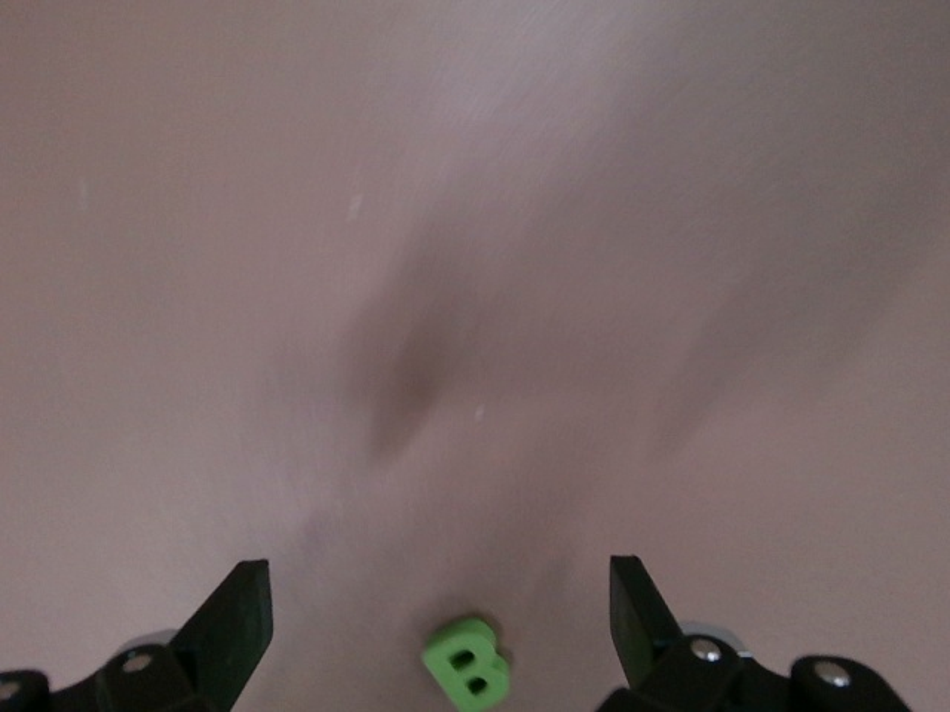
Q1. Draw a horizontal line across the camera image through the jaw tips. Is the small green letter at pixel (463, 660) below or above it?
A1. below

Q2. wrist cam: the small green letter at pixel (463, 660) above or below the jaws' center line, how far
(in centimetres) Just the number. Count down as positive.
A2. 5.2

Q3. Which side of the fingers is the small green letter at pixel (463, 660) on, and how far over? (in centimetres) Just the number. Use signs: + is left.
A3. -0.6

